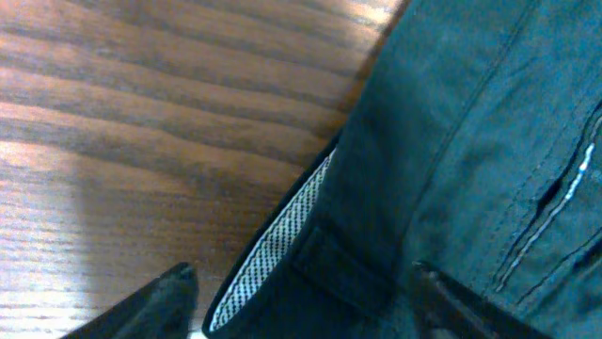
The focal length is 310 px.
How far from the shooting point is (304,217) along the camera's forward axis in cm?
10.4

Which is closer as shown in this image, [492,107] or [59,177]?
[59,177]

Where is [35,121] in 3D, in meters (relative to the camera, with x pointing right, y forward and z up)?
(-0.081, 0.092, 0.015)

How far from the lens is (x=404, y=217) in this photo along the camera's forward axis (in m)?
0.114

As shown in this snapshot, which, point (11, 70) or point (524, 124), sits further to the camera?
point (524, 124)

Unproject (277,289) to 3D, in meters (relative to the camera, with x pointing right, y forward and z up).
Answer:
(-0.009, 0.102, -0.040)

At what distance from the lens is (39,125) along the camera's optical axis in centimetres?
9.2

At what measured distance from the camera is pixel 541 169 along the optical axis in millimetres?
125

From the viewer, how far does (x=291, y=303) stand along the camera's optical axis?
10.4 cm

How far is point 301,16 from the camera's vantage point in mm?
110

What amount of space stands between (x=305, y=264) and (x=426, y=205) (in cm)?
5.1

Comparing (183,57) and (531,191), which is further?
(531,191)

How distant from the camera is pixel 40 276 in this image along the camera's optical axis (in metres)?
0.094

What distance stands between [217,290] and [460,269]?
9.3 centimetres

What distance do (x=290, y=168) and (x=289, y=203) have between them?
0.013 metres

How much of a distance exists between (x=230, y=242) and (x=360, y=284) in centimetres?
4.9

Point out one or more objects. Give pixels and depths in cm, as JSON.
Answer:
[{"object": "waistband", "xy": [273, 254], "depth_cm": 10.2}]

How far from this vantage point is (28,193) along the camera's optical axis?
9.2cm
